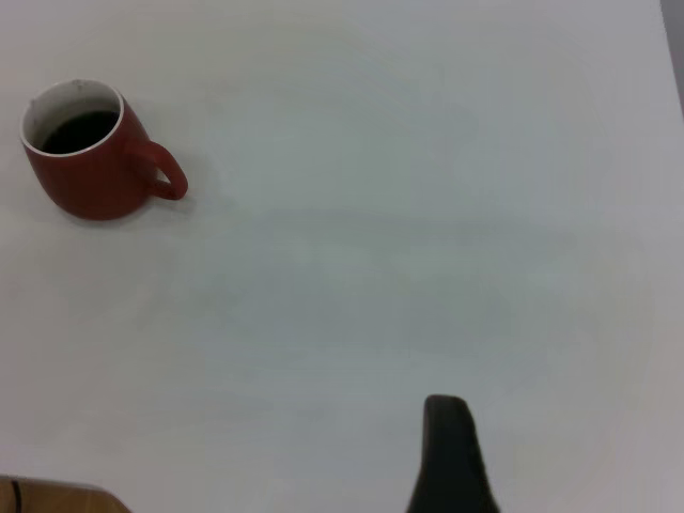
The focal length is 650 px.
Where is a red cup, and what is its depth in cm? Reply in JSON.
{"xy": [100, 182], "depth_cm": 51.7}
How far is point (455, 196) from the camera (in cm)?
57.3
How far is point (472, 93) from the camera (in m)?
0.629
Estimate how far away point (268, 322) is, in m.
0.515
